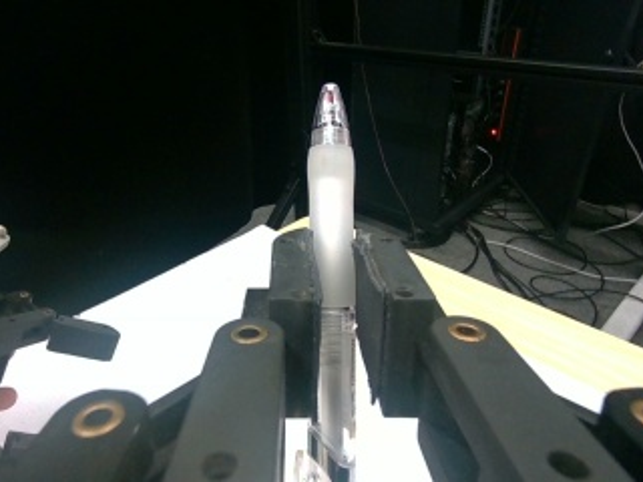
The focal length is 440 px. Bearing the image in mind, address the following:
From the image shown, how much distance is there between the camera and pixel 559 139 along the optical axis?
1457mm

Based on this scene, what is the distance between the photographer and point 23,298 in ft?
0.830

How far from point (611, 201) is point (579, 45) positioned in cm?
71.7

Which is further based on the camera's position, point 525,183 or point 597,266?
point 525,183

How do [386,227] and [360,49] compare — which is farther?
[386,227]

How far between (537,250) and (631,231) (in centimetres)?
40.5

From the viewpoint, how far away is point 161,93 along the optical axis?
1.009m

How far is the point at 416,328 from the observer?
3.02 inches

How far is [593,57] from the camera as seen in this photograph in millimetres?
1269

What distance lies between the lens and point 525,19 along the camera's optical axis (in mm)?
1660

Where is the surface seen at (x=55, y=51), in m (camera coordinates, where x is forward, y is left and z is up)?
(0.779, 0.498, 0.355)

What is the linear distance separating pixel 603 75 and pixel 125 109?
96.0cm

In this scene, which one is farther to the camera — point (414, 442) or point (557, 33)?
point (557, 33)

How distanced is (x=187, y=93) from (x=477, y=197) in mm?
1134

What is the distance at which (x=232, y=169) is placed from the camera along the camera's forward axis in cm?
128.0

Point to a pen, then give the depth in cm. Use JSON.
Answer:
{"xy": [332, 201], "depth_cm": 11.0}

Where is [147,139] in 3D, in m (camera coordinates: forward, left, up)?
(1.004, 0.411, 0.240)

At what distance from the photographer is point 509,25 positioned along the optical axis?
66.71 inches
